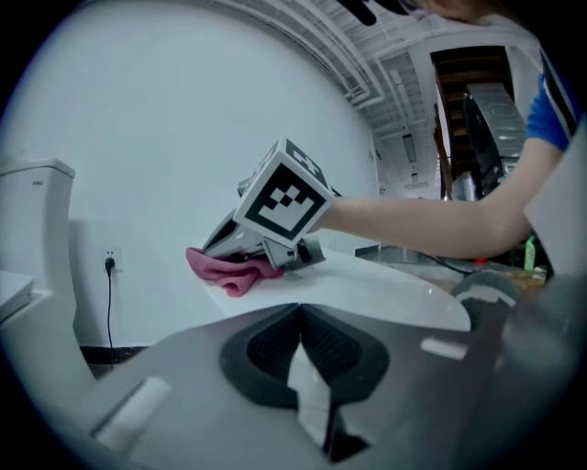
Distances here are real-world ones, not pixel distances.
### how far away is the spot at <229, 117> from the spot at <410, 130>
3408 mm

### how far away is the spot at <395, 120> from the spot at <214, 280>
3483 mm

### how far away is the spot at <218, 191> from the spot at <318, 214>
566 mm

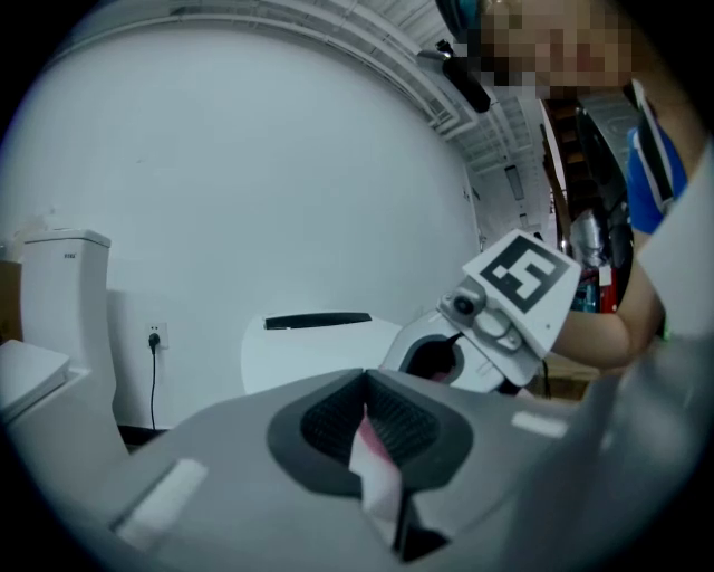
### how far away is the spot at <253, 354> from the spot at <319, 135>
989 mm

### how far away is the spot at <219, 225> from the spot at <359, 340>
594 mm

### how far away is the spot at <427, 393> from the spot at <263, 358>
255 mm

